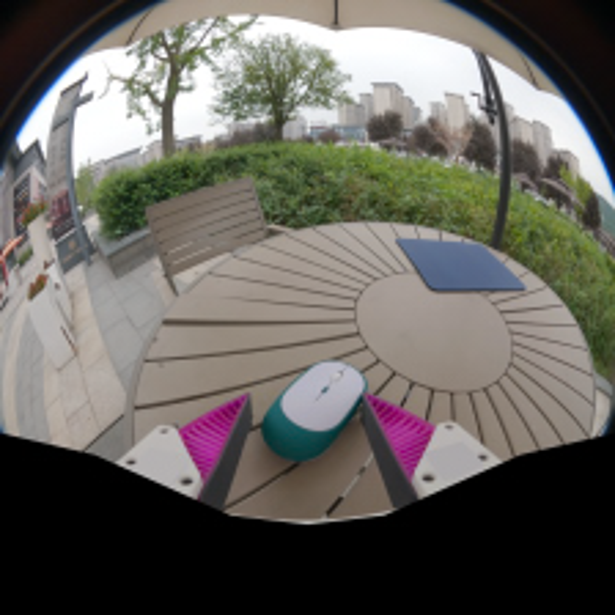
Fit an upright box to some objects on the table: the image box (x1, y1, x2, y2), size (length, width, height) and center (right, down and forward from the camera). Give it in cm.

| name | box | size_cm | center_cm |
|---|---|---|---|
| teal and white mouse | [261, 362, 368, 461] | [9.1, 5.2, 3.6] | [0.8, 8.4, 17.8] |

